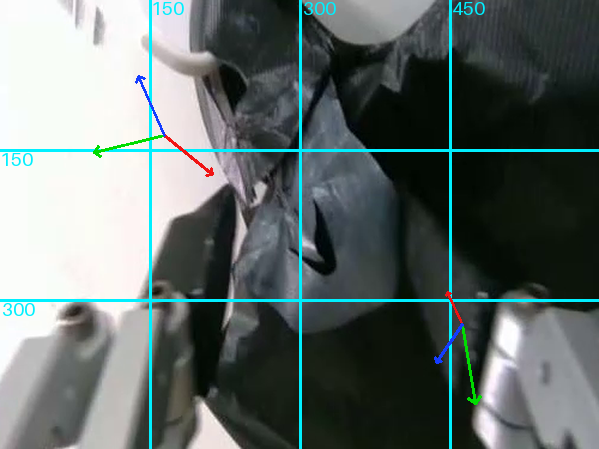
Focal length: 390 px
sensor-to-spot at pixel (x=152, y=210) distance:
250 millimetres.
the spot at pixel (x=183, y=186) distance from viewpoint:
228 millimetres.
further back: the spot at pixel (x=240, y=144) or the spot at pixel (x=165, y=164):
The spot at pixel (x=165, y=164).
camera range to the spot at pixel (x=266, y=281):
140 millimetres.
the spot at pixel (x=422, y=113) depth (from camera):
132 millimetres.
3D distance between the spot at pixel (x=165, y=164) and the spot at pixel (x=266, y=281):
116 millimetres.
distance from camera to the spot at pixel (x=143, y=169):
235 millimetres.
